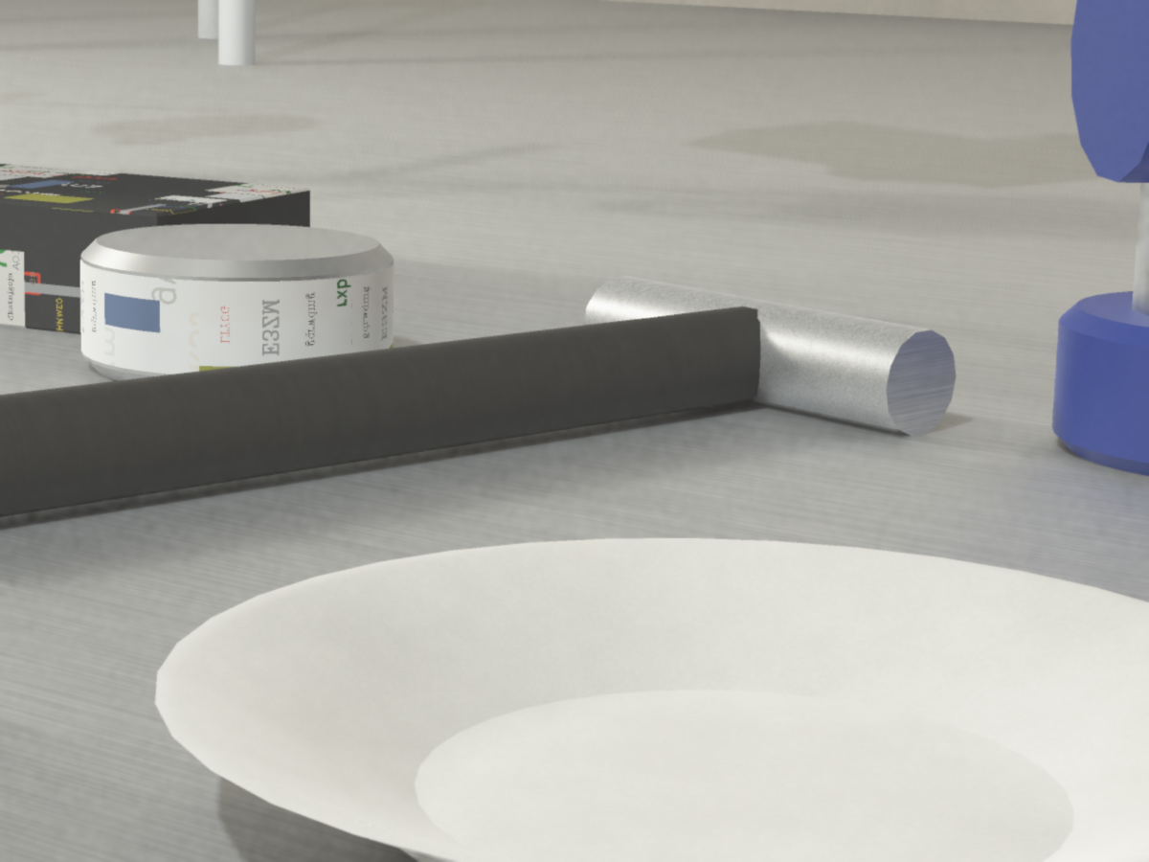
1. depth from camera for the surface at 345,717
Tell me briefly.
From where the picture was taken, the surface at 345,717 is about 37.9 cm away.
2. depth from camera for the hammer at pixel 468,394
Tell me briefly.
From where the picture was taken, the hammer at pixel 468,394 is about 60.0 cm away.
3. depth from camera for the can at pixel 231,297
Tell me briefly.
From where the picture was taken, the can at pixel 231,297 is about 66.7 cm away.
